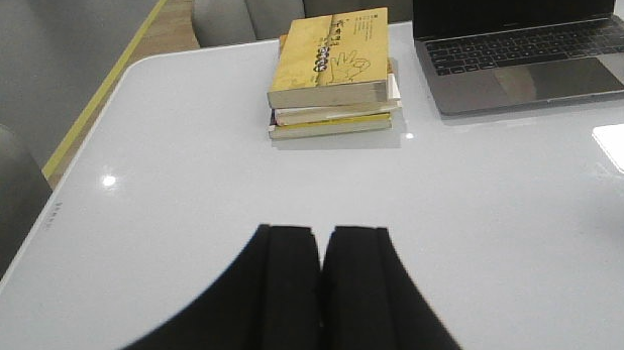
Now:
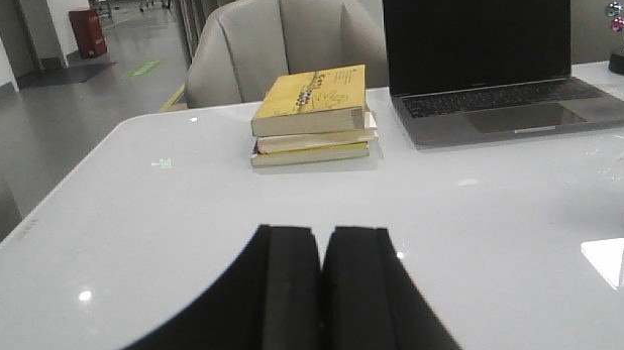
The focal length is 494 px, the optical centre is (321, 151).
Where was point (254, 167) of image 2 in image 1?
[272, 140]
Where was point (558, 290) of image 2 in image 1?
[583, 325]
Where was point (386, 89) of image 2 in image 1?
[409, 25]
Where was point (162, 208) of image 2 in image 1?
[182, 192]
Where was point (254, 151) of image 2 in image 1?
[272, 122]
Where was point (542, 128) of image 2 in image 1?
[578, 96]
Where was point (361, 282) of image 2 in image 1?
on the gripper
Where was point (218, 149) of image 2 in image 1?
[233, 110]
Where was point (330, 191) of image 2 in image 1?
[352, 177]
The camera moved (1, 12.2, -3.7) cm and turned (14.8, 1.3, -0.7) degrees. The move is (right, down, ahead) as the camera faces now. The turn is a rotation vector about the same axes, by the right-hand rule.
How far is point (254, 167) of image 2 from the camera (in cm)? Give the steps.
In image 1: (272, 140)
Lens distortion: small
With the camera's turn undone = (272, 140) rotated by (-14.8, -1.3, 0.7) degrees = (258, 269)
Disparity in y = 269 - 167 = 102 px
Pixels from centre = 269 - 151 = 118 px
Depth = (focal length × move down - pixels from centre × move ahead) / disparity = (494 × 12.2 - 118 × (-3.7)) / 102 = (6026.8 - (-436.6)) / 102 = 6463.4 / 102 = 63.4 cm
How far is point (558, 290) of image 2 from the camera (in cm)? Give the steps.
In image 1: (583, 325)
Lens distortion: small
With the camera's turn undone = (583, 325) rotated by (-14.8, -1.3, 0.7) degrees = (601, 487)
Disparity in y = 487 - 290 = 197 px
Pixels from centre = 487 - 151 = 336 px
Depth = (focal length × move down - pixels from centre × move ahead) / disparity = (494 × 12.2 - 336 × (-3.7)) / 197 = (6026.8 - (-1243.2)) / 197 = 7270 / 197 = 36.9 cm
